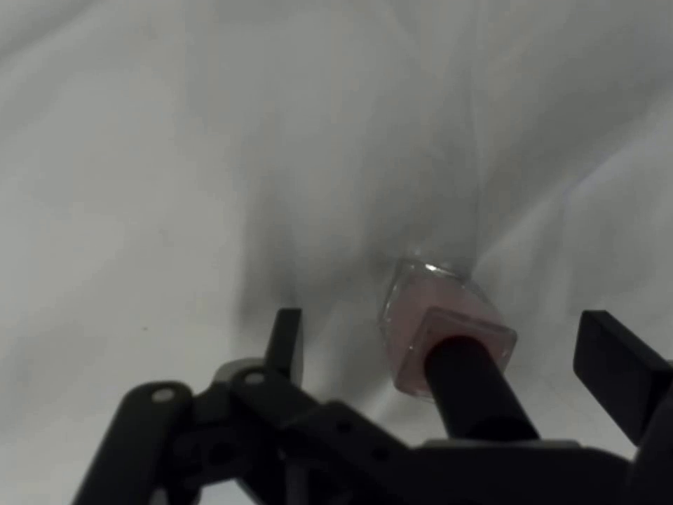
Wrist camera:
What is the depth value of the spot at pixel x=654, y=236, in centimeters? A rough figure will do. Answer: 18
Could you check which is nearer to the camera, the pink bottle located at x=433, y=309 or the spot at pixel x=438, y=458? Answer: spot at pixel x=438, y=458
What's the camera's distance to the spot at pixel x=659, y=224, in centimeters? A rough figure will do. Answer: 18
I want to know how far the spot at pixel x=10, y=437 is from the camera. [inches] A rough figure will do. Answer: 7
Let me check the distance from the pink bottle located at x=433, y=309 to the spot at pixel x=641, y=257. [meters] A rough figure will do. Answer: 0.10
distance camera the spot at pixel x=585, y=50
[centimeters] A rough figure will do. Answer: 16
